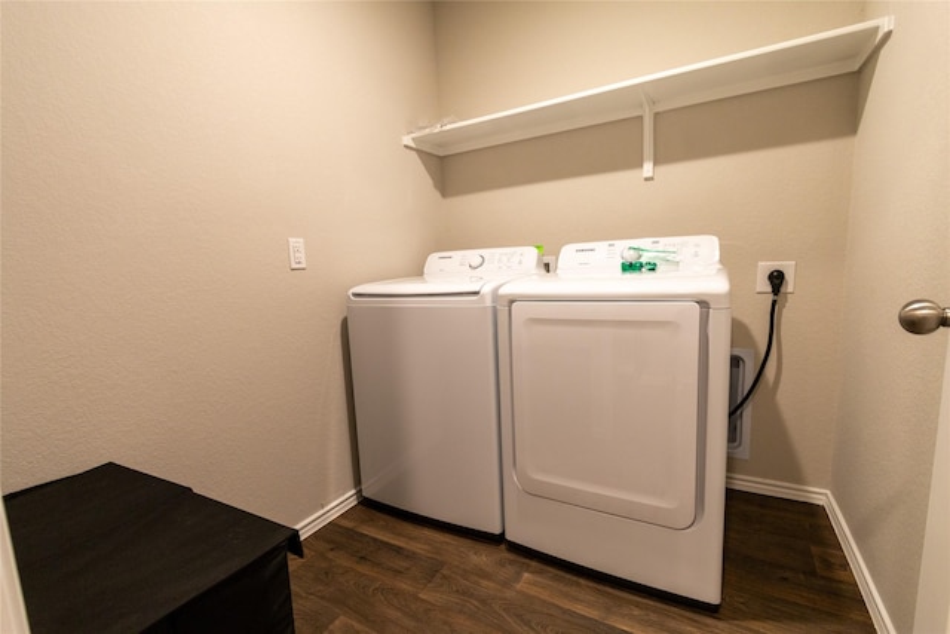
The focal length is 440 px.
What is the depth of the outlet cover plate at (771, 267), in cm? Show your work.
Opposite edges: (755, 277), (795, 277)
Actual size ≈ 15.0 cm
Apparent size = 795 − 755 = 40 px
Distance = focal length × actual size / apparent size = 440 × 15.0 / 40 = 165.0 cm
